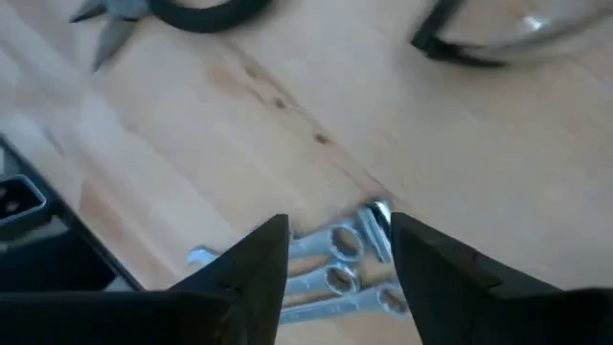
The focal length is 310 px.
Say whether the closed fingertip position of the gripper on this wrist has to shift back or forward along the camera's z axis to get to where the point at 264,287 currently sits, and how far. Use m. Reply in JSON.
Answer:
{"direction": "back", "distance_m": 0.037}

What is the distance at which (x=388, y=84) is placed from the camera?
0.12 metres

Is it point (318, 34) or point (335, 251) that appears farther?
point (335, 251)

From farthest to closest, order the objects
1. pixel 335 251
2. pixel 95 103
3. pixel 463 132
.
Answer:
1. pixel 95 103
2. pixel 335 251
3. pixel 463 132

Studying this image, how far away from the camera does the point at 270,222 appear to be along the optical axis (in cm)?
9.6

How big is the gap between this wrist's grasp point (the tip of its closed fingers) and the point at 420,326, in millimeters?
39

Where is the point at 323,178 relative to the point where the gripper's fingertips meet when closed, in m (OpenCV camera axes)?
(-0.005, -0.016, 0.044)

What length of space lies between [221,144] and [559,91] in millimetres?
154

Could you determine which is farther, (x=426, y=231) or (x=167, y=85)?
(x=167, y=85)

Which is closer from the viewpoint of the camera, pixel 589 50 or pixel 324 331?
pixel 589 50

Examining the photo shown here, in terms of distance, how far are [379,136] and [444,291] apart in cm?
7.7

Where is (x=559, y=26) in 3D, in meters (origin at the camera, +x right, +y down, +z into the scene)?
(0.078, -0.046, 0.096)

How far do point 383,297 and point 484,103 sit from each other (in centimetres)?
10.0

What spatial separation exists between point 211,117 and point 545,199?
161mm

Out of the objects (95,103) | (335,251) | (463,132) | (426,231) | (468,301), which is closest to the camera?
(468,301)

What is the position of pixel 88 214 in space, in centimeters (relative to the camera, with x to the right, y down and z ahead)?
(-20.3, 3.7, 27.7)

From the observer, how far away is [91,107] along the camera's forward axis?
8.86 inches

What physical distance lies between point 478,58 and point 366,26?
0.04 meters

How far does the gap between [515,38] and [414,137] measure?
0.154ft

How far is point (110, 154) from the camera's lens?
0.762ft

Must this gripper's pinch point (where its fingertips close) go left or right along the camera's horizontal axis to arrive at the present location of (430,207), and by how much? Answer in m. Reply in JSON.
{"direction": "right", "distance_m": 0.041}

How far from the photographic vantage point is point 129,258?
10.57 inches

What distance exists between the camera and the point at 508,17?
0.333 ft

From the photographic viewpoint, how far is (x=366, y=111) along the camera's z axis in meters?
0.13

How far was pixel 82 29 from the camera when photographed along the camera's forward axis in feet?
0.66

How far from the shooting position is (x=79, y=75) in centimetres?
21.9

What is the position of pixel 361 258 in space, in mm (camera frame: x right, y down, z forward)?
(25, 43, 157)
